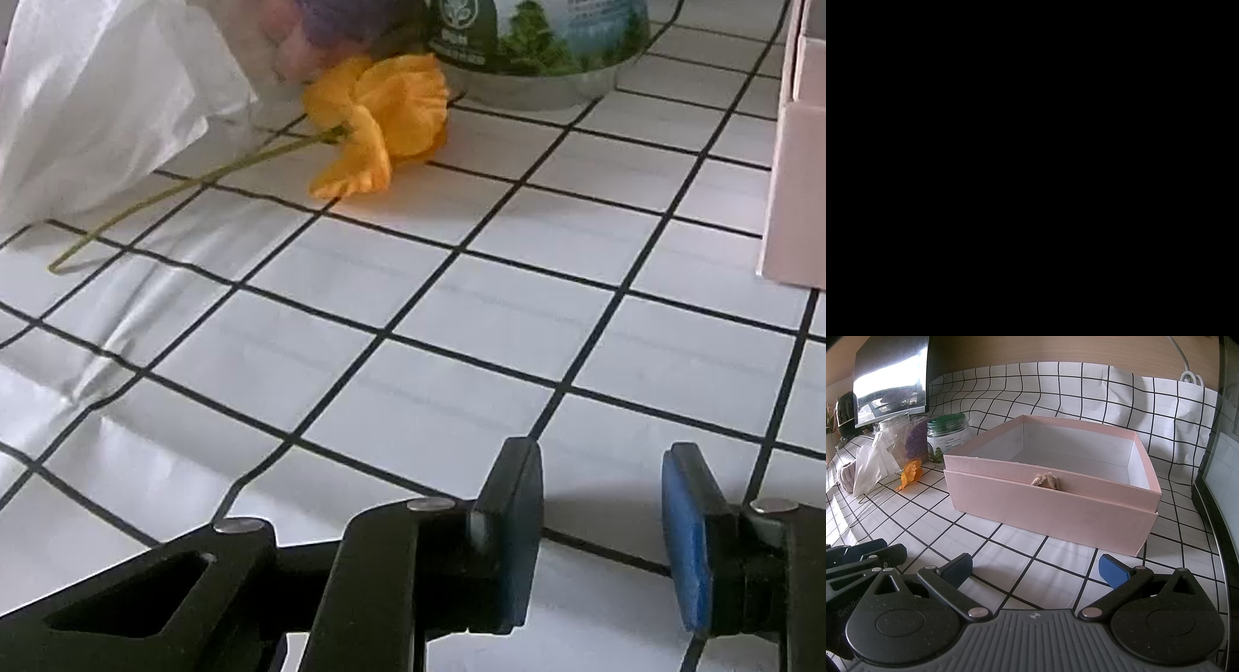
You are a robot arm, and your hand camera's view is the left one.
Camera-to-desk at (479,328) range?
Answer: 21.6 centimetres
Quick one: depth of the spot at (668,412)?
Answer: 18.7 centimetres
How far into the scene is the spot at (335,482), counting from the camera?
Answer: 18.3 centimetres
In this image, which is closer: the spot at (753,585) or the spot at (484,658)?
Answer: The spot at (753,585)
